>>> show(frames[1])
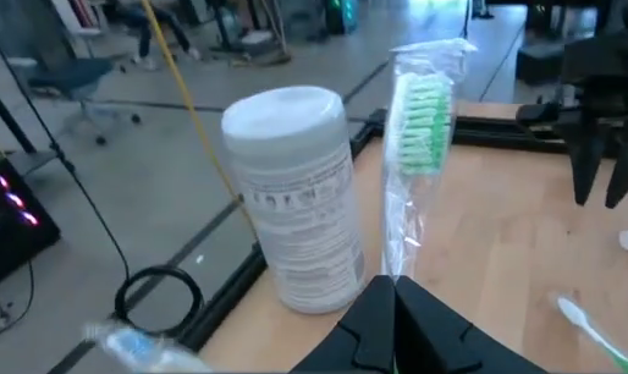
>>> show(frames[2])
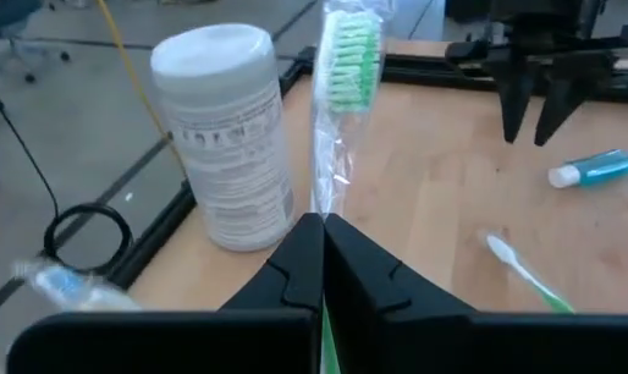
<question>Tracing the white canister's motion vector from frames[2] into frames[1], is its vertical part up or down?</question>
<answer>down</answer>
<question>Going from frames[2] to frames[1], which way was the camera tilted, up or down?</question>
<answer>up</answer>
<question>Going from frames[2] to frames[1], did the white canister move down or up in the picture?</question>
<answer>down</answer>
